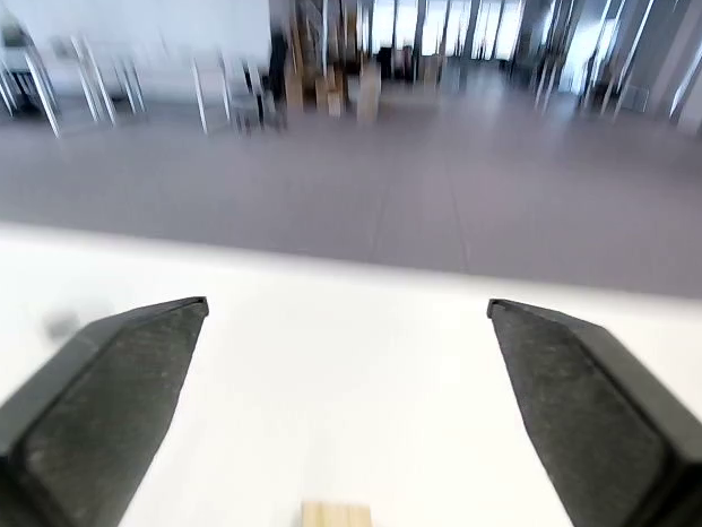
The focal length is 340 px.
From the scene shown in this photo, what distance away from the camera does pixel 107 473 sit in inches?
2.33

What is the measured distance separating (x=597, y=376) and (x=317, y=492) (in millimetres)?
197

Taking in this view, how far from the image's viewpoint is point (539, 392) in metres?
0.074

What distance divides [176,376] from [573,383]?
0.284ft

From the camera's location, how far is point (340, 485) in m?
0.207

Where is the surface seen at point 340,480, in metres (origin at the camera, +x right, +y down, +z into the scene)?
(-0.006, 0.138, 0.211)

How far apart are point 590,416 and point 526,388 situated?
21mm

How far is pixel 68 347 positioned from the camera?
0.061m

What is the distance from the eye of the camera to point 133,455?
0.066m

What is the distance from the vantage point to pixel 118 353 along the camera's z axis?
63 millimetres

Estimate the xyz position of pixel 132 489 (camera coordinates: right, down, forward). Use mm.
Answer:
(-44, 45, 66)

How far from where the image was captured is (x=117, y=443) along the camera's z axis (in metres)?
0.062

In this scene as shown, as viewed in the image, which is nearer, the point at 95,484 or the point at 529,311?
the point at 95,484

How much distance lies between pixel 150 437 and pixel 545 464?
8.6cm

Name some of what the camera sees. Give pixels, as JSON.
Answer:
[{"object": "short crossbar", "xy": [338, 521]}]

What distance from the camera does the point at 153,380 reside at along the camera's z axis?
0.072m

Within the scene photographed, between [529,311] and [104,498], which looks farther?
[529,311]
